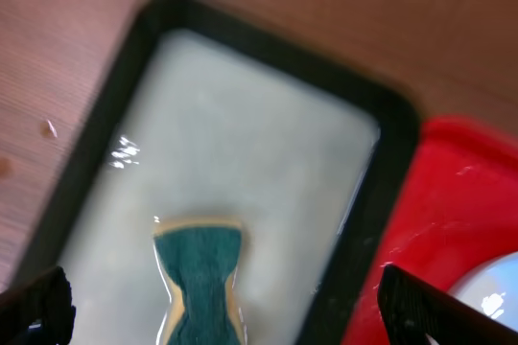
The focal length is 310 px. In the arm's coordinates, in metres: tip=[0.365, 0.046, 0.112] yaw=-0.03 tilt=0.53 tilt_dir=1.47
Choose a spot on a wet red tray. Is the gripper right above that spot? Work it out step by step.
Wet red tray: pixel (459, 224)
Where the gripper would land: (216, 241)
Error right in the image: about 0.178 m
Error up in the image: about 0.008 m
Image right, in the arm's axes = (cos(yaw), sin(yaw)) = (cos(-0.03), sin(-0.03)) = (1.000, -0.030)
Image up, in the arm's axes = (-sin(yaw), cos(yaw)) = (0.030, 1.000)
Move = error right * image right + error up * image up = 0.178 * (1.000, -0.030) + 0.008 * (0.030, 1.000) = (0.178, 0.003) m
Target = tip + move = (0.365, 0.046) + (0.178, 0.003) = (0.543, 0.049) m
Length of the move = sqrt(0.178^2 + 0.003^2) = 0.178 m
Lined up (within 0.02 m)? 0.178 >= 0.02, so no
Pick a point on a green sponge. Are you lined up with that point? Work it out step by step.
Green sponge: pixel (198, 243)
Where the gripper would land: (216, 241)
Error right in the image: about -0.011 m
Error up in the image: about -0.001 m
Image right, in the arm's axes = (cos(yaw), sin(yaw)) = (cos(-0.03), sin(-0.03)) = (1.000, -0.030)
Image up, in the arm's axes = (-sin(yaw), cos(yaw)) = (0.030, 1.000)
Move = error right * image right + error up * image up = -0.011 * (1.000, -0.030) + (-0.001) * (0.030, 1.000) = (-0.011, -0.001) m
Target = tip + move = (0.365, 0.046) + (-0.011, -0.001) = (0.354, 0.045) m
Length of the move = sqrt((-0.011)^2 + (-0.001)^2) = 0.011 m
Lined up (within 0.02 m)? 0.011 < 0.02, so yes
